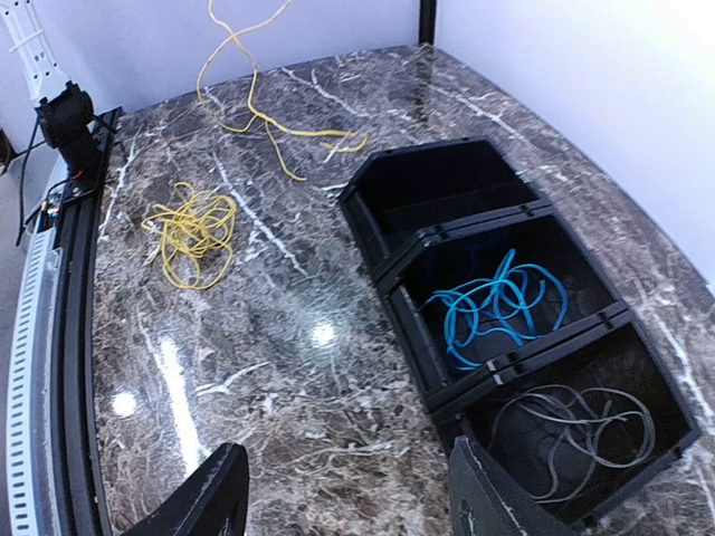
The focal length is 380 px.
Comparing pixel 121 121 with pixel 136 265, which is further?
pixel 121 121

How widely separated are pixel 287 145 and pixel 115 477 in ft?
1.50

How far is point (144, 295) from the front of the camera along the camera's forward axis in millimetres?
371

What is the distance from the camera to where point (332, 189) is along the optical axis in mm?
457

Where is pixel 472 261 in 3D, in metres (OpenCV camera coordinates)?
(0.111, -0.006, 0.329)

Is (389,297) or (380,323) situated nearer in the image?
(389,297)

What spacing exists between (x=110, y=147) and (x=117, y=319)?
0.39 m

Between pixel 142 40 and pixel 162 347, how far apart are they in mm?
631

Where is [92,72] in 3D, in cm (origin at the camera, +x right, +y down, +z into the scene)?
(-52.1, -40.3, 59.2)

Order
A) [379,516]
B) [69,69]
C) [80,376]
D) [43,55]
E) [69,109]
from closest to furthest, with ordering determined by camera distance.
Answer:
[379,516] → [80,376] → [43,55] → [69,109] → [69,69]

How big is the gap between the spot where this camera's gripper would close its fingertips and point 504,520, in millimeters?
45

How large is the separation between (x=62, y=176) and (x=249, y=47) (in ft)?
1.48

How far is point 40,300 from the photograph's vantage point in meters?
0.37

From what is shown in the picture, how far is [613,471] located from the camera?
20.9 cm

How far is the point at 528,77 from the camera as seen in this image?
1.912ft

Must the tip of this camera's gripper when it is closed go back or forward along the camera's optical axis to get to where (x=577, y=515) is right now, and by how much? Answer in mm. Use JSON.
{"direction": "forward", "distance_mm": 80}

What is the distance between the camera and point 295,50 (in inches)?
28.90

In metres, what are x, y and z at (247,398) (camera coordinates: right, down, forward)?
(-0.084, 0.109, 0.303)

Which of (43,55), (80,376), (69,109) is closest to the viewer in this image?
(80,376)

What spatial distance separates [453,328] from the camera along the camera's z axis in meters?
0.30

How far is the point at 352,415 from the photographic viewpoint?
29.2 cm

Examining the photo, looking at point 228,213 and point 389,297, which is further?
point 228,213

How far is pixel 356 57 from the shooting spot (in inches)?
28.52

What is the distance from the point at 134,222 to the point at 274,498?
1.220 ft

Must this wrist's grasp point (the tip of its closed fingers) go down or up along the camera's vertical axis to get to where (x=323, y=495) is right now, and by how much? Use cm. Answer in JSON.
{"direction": "down", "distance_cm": 11.8}

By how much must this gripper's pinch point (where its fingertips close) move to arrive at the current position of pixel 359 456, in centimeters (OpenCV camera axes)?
(0.9, 9.2, 17.8)

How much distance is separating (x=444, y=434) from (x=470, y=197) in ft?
0.95
